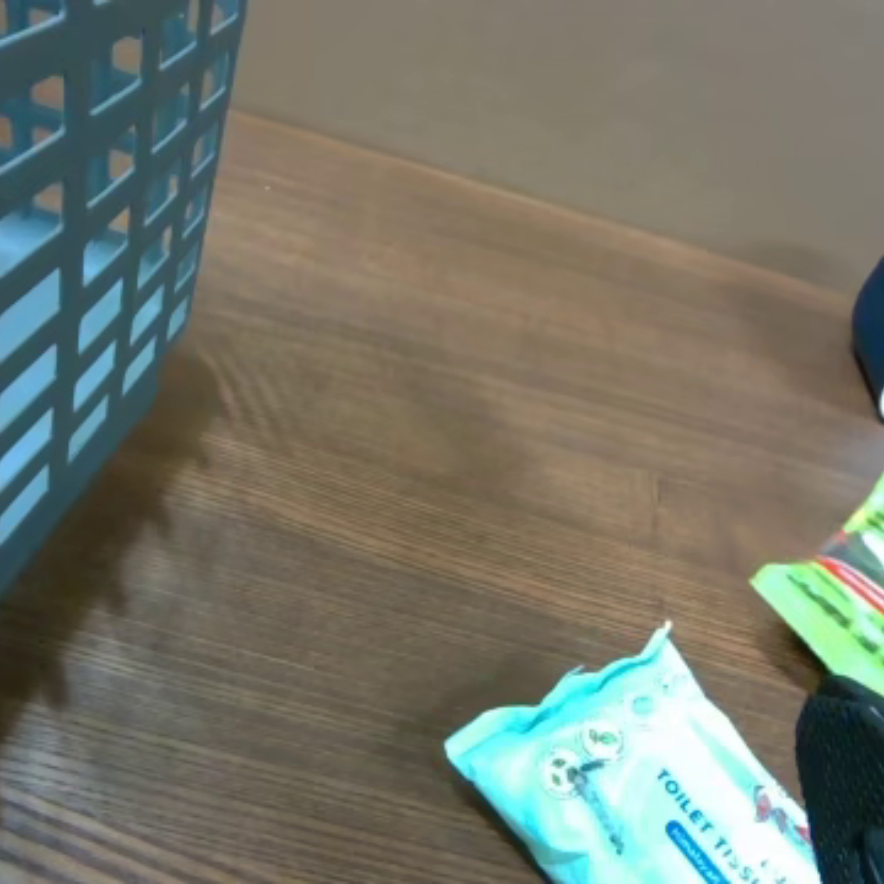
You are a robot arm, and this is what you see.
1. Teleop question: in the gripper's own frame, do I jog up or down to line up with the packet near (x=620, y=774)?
Down.
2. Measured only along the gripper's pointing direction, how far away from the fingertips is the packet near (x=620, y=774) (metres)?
~0.087 metres.
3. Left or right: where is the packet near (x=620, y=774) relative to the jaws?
Right.
